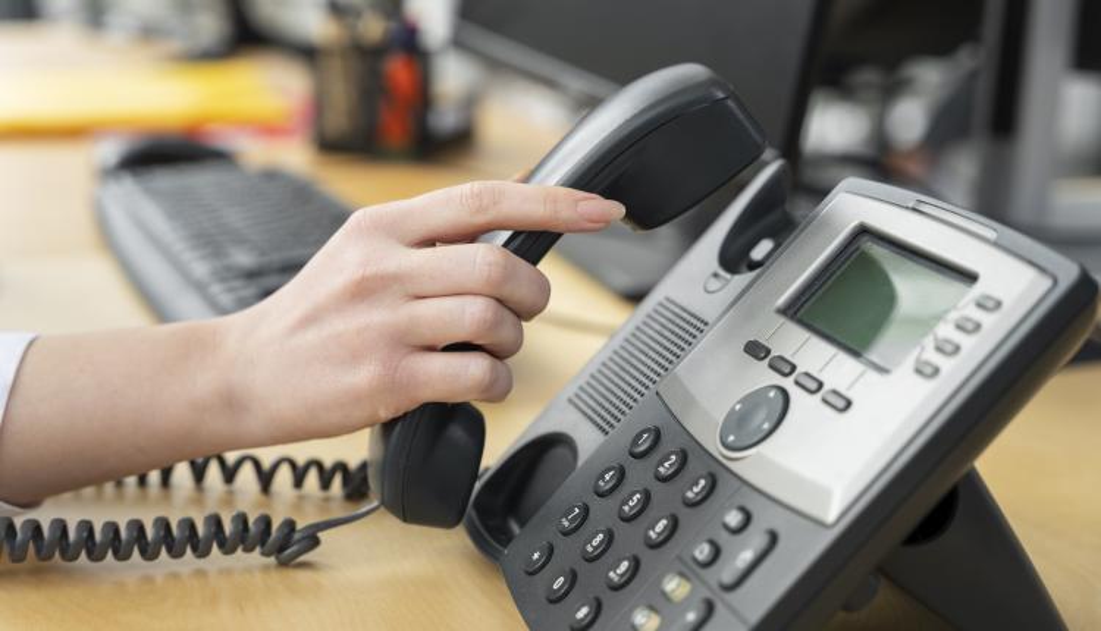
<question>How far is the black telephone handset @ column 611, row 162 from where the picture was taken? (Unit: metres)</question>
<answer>about 0.842m</answer>
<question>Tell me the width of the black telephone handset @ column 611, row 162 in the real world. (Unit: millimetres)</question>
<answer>about 55mm</answer>
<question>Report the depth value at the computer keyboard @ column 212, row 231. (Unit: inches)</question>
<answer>about 50.1in</answer>
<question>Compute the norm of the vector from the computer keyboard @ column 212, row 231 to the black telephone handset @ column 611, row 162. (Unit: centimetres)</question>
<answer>about 49.0cm</answer>
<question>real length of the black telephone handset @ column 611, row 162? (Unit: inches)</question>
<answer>about 8.8in</answer>
